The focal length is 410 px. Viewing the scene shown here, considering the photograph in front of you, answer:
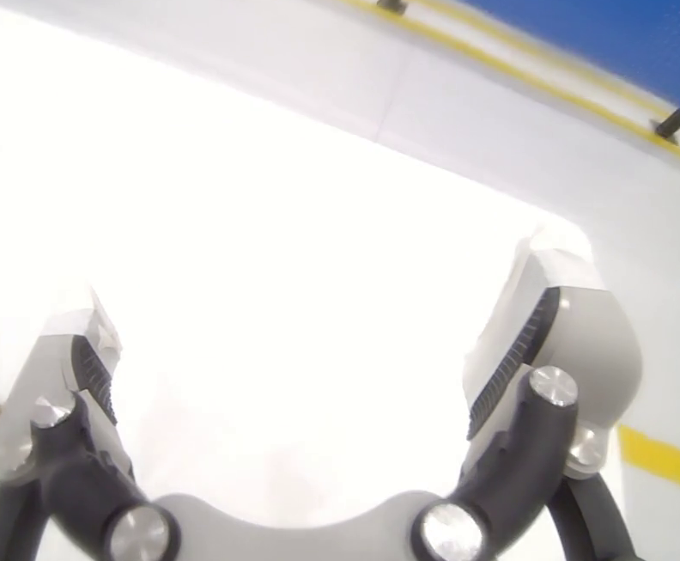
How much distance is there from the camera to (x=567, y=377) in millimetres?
78

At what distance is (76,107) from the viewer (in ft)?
1.166

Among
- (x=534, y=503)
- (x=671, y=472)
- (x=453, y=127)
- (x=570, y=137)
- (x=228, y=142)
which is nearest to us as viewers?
(x=534, y=503)

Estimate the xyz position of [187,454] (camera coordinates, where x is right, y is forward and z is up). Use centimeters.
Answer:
(-9.4, 25.3, -10.9)

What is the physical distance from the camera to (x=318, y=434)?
28.2 cm

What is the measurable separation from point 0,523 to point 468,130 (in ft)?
5.635

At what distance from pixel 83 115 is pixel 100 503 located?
39.4 centimetres

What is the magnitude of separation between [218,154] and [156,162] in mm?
56

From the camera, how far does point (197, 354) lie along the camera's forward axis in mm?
284

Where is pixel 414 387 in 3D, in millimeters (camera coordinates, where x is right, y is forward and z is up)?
(56, 317, -81)

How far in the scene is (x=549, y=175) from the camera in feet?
5.214

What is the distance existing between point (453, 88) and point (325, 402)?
5.585 feet

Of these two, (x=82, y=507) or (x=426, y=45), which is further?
(x=426, y=45)

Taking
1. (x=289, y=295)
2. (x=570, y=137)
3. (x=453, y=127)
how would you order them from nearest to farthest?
(x=289, y=295) → (x=453, y=127) → (x=570, y=137)

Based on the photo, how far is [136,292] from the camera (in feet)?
0.957

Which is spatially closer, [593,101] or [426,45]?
[426,45]

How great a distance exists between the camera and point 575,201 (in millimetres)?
1561

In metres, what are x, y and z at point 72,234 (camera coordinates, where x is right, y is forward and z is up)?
(-0.204, 0.298, 0.035)

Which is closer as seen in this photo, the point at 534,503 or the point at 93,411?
the point at 534,503

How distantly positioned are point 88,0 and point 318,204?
1654 millimetres

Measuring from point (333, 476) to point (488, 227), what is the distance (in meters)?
0.282

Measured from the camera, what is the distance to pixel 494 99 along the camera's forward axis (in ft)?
5.657

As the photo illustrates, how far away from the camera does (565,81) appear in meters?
1.956
